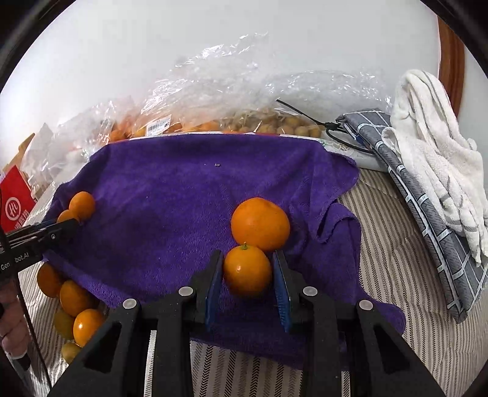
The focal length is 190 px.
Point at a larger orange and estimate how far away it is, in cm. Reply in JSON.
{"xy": [260, 223], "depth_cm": 12.1}
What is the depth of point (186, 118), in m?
0.275
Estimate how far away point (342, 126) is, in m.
0.255
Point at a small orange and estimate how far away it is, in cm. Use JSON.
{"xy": [247, 271], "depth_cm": 9.9}
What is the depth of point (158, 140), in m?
0.232
